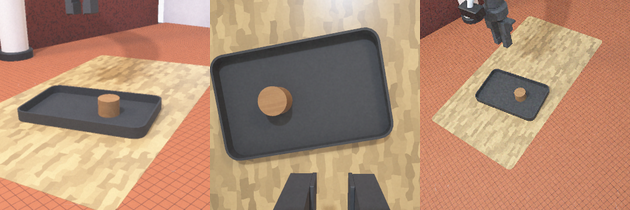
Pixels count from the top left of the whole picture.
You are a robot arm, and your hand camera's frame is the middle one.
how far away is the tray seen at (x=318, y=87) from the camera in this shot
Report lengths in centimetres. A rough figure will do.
27 cm
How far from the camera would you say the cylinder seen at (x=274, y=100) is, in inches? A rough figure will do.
10 in
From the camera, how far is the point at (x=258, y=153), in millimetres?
289 mm
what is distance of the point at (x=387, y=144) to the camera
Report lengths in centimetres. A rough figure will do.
27 cm
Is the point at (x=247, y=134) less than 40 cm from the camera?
yes
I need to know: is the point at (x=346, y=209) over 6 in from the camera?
yes
